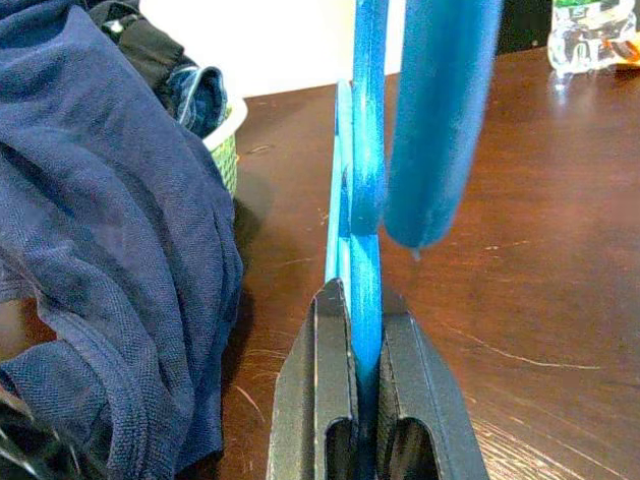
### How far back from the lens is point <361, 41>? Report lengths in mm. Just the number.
90

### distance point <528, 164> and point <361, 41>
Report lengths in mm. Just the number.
268

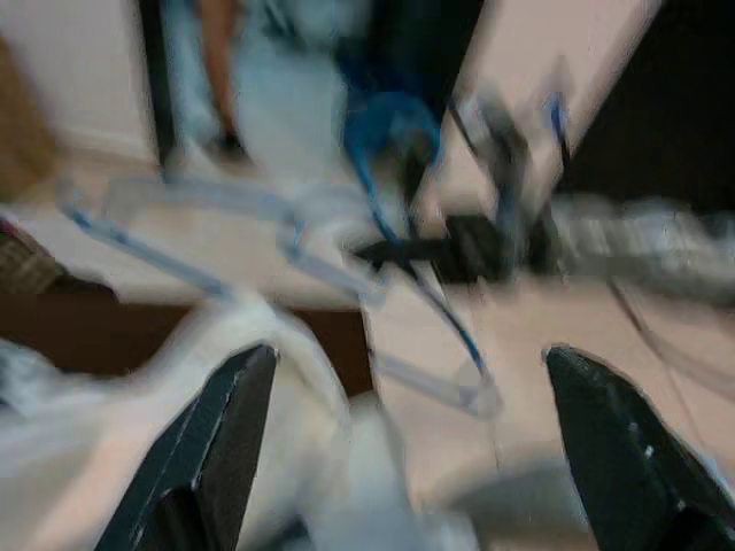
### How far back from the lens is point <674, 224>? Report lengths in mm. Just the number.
322

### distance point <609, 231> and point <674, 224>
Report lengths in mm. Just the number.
44

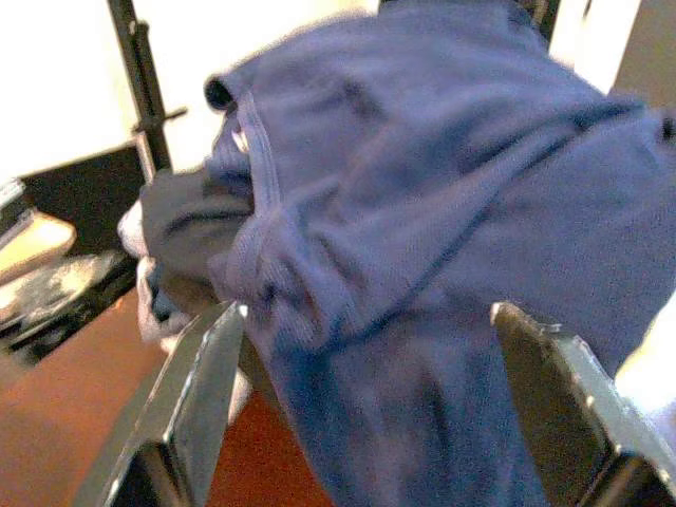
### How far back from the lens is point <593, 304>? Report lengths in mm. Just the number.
155

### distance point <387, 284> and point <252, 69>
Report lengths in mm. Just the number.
218

